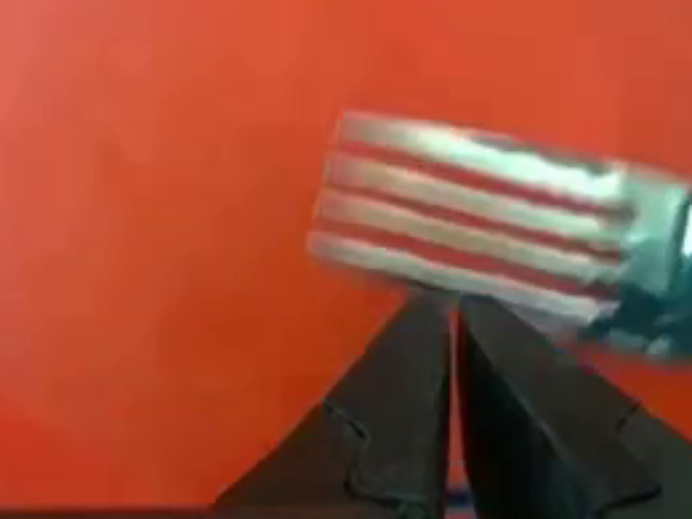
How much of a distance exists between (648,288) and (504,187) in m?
0.029

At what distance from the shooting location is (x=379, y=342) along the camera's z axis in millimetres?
91

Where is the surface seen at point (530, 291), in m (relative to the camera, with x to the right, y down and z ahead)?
(0.032, 0.005, 0.147)

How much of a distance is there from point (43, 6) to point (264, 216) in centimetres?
6.0

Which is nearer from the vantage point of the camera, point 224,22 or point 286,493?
point 286,493

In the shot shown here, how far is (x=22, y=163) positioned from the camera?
164mm

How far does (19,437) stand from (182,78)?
72mm

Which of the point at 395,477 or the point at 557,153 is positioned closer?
the point at 395,477

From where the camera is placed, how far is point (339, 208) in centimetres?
15.6

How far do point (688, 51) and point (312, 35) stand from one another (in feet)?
0.219

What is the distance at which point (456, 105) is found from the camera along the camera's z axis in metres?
0.152

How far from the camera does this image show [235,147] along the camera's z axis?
160 millimetres

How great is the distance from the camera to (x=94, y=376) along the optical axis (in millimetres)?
165

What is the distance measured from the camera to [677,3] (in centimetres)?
14.5

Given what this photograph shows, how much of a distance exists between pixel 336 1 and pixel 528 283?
0.062 meters

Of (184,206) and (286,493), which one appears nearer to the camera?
(286,493)

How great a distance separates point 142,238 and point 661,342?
3.72 inches

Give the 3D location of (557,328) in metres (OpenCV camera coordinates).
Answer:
(0.036, 0.011, 0.146)

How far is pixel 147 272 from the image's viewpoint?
0.163 metres

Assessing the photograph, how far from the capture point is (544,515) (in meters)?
0.069

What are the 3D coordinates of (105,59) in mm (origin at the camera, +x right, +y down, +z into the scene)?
(-46, -38, 163)
